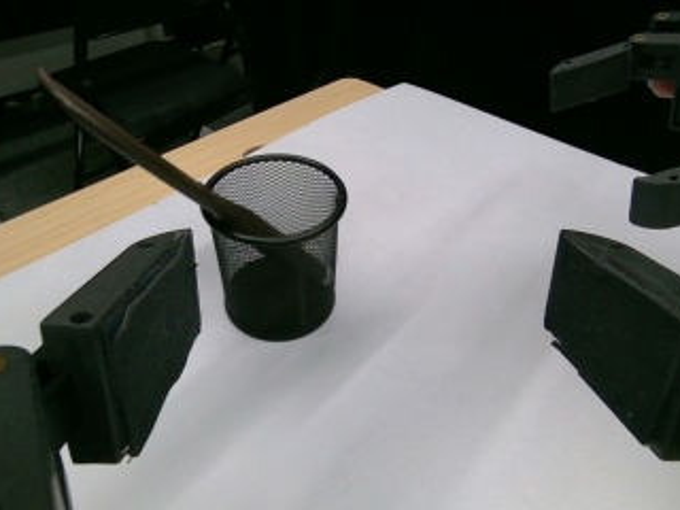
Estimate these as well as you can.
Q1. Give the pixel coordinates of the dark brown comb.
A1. Not in the image

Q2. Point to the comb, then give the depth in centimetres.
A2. No comb in this image

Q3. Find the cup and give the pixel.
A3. (279,256)

